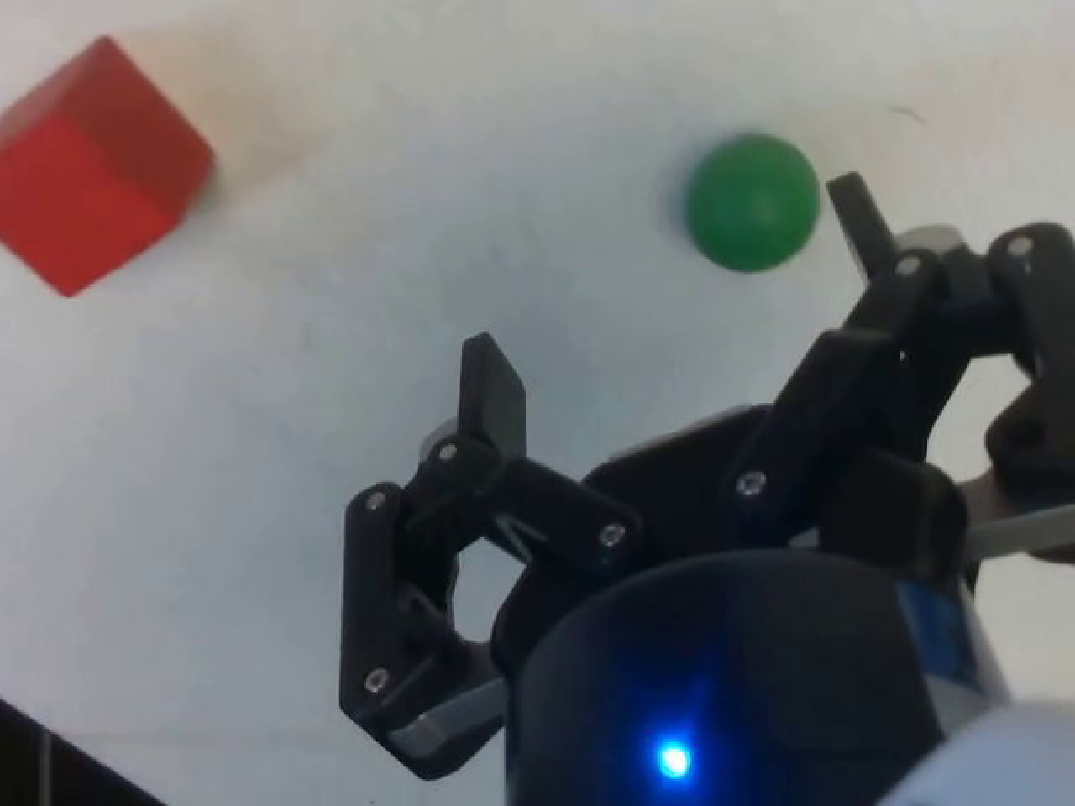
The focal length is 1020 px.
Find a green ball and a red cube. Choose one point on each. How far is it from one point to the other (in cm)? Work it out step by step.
Green ball: pixel (756, 192), depth ≈ 31.3 cm
Red cube: pixel (106, 167), depth ≈ 29.6 cm
Difference in the image plane ≈ 19.1 cm
Depth difference = 31.3 - 29.6 = 1.7 cm
Straight-line distance = √(difference in the image plane² + depth difference²) = √(19.1² + 1.7²) = 19.2 cm
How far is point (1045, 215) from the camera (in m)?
0.359
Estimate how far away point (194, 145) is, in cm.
33.4
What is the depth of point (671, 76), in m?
0.323
